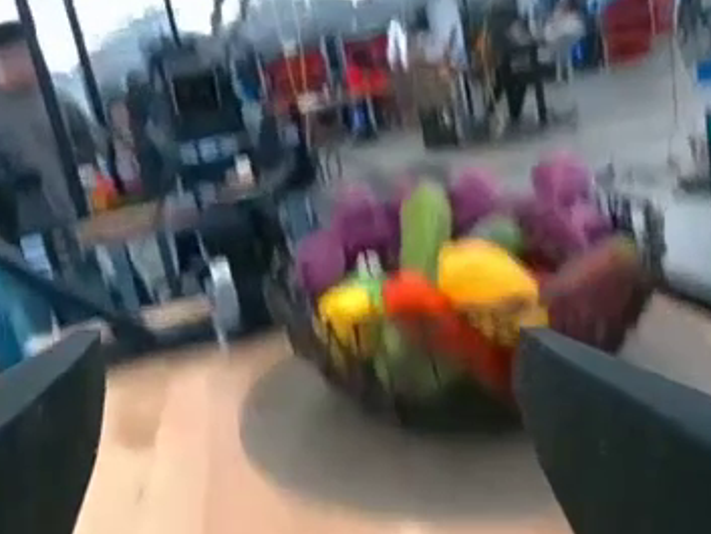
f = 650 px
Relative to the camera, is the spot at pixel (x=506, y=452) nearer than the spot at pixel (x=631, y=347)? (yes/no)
yes
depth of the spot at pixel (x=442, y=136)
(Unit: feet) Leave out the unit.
13.8
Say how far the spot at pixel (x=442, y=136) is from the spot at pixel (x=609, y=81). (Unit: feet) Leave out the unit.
3.6
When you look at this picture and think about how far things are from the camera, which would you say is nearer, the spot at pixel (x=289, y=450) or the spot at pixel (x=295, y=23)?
spot at pixel (x=289, y=450)
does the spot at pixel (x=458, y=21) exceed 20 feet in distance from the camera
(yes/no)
no
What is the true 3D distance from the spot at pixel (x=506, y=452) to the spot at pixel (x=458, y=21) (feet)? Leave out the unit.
13.0
